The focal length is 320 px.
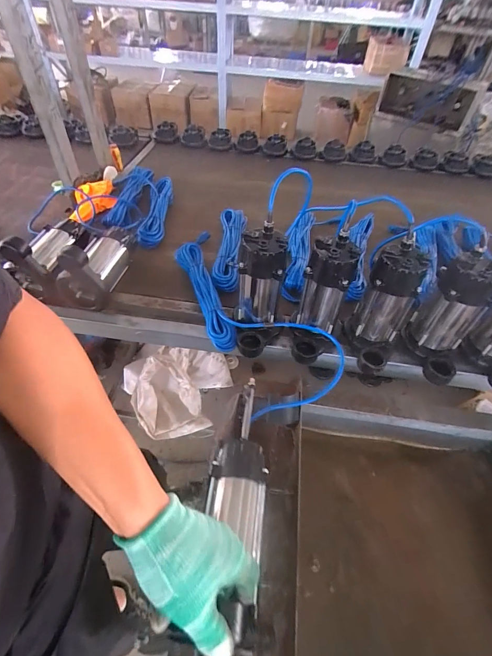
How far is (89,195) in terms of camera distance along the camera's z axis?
0.988m

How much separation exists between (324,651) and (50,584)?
43.4cm

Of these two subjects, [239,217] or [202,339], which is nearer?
[202,339]

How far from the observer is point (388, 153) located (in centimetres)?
131.3

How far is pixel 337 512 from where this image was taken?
61.8cm

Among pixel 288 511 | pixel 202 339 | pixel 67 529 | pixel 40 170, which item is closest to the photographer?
pixel 67 529

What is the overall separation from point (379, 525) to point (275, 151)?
1375 mm

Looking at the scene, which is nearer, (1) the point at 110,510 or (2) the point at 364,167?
(1) the point at 110,510

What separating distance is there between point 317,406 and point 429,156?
1251mm

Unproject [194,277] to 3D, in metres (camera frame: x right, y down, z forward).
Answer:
(-0.132, -0.128, 0.809)

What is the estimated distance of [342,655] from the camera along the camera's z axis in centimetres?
50.7

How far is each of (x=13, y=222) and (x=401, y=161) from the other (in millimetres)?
1469

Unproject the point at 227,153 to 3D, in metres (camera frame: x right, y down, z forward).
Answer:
(-0.081, -0.767, 1.397)

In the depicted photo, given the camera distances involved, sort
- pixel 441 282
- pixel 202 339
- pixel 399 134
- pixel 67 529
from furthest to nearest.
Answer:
pixel 399 134 → pixel 202 339 → pixel 441 282 → pixel 67 529

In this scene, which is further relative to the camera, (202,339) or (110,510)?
(202,339)

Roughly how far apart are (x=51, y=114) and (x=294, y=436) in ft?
3.627

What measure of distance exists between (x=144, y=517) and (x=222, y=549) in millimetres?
74

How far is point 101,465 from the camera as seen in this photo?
277mm

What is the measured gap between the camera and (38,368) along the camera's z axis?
0.905 ft

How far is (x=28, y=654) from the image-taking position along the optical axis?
32.6cm

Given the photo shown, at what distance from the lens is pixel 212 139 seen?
138.5 cm

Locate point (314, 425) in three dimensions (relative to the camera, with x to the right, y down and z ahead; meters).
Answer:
(0.151, 0.215, 0.699)

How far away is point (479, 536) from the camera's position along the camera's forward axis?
0.635 meters
